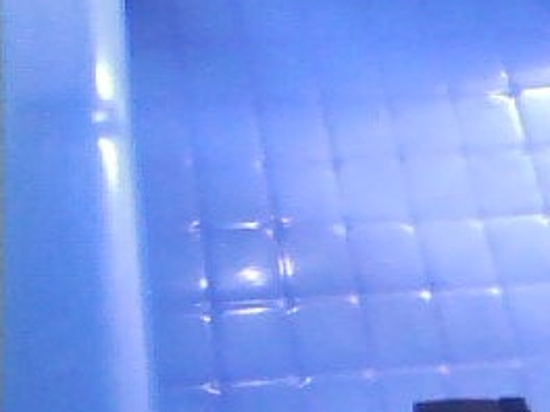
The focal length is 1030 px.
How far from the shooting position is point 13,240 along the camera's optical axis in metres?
0.125

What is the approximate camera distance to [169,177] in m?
0.298

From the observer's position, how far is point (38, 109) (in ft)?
0.442

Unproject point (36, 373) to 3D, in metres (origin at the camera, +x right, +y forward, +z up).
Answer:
(-0.026, 0.111, -0.018)

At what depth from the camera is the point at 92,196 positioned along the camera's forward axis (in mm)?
128

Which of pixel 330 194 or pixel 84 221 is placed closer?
pixel 84 221

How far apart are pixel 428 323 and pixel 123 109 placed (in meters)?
0.163

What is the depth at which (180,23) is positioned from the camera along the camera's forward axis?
0.322m

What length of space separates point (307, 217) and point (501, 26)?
0.322 ft

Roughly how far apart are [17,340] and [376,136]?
0.211m

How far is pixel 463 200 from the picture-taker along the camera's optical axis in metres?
0.303

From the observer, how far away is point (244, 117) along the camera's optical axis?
1.025 ft

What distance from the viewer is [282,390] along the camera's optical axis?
10.83 inches

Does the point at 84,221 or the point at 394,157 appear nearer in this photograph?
the point at 84,221

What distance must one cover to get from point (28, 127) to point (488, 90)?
21.8 cm

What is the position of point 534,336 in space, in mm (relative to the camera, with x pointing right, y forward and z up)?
(70, 285, -35)

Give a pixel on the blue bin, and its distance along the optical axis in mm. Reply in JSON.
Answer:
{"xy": [480, 171], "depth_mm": 311}
